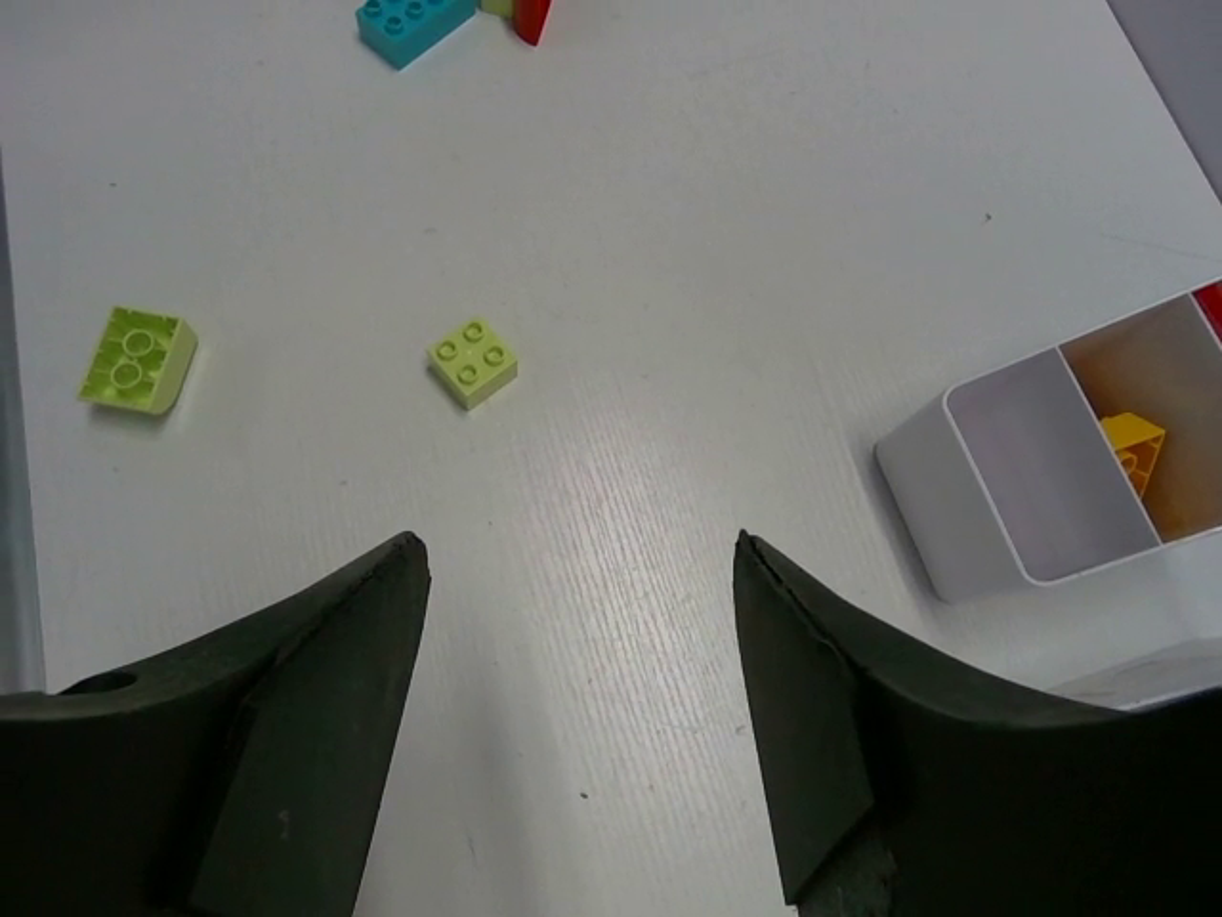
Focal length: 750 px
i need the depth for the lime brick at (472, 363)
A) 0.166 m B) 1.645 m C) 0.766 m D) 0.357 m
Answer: D) 0.357 m
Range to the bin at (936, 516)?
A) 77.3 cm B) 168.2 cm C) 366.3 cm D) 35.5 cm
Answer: D) 35.5 cm
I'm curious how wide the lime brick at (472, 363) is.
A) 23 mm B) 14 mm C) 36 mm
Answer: C) 36 mm
